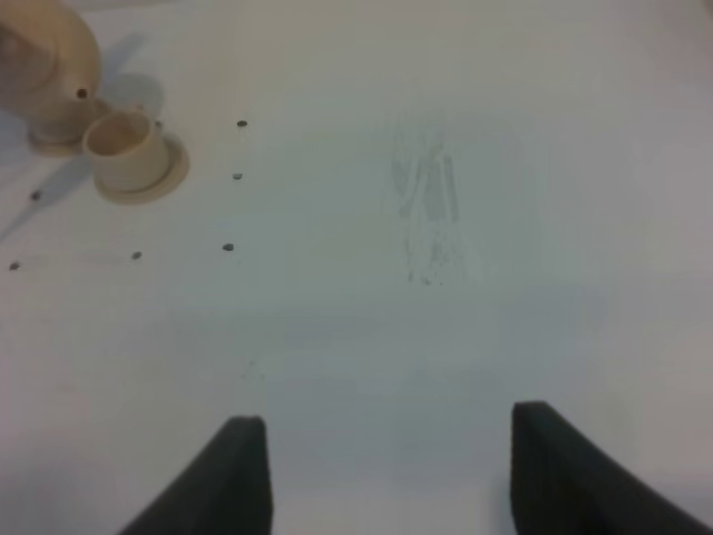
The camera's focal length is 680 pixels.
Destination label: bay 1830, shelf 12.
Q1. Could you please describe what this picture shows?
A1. A pale, flat surface with small dark spots and some scuff marks has beige rounded objects at its upper left, and two dark gripper fingers reach in from the bottom edge.

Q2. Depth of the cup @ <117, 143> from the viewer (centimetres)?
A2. 53.8 cm

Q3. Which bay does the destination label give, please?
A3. Bay 1830.

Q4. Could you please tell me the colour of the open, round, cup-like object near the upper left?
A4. It is beige.

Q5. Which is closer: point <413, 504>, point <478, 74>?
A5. point <413, 504>

